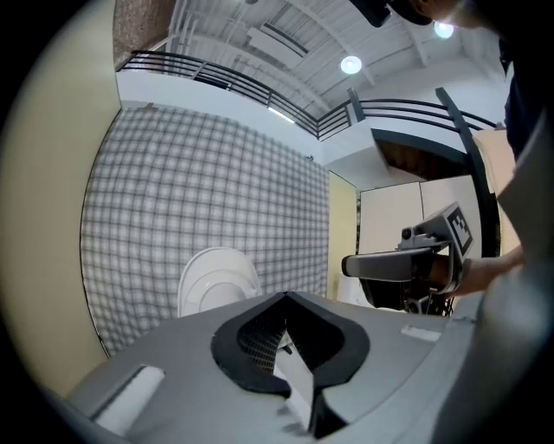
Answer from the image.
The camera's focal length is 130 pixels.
> Which is nearest the camera out of the raised lid at (215, 282) and the spot at (387, 199)?
raised lid at (215, 282)
> Which is nearest the camera out of the spot at (302, 219) and the spot at (267, 120)?
spot at (302, 219)
> Which is nearest the camera out of the spot at (277, 193) and the spot at (162, 264)?
spot at (162, 264)
